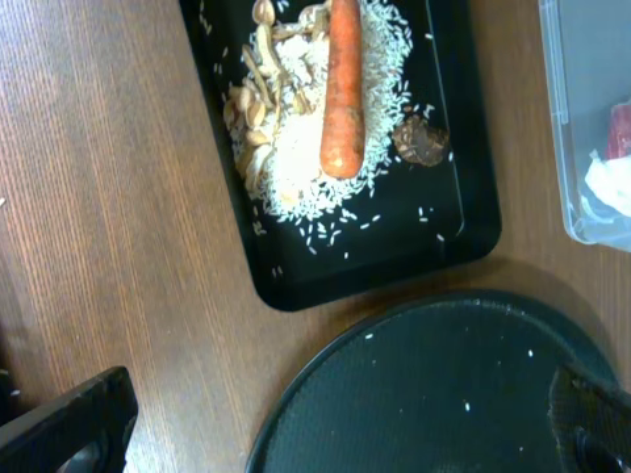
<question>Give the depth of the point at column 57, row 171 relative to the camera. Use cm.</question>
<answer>29.4</answer>
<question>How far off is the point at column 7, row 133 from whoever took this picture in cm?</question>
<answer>28.7</answer>
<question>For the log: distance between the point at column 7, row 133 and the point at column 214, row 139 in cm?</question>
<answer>12.9</answer>
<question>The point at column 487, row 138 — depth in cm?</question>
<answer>31.4</answer>
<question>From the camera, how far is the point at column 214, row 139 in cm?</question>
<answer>30.6</answer>
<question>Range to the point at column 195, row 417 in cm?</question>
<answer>33.4</answer>
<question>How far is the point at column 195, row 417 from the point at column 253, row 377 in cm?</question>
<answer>5.3</answer>
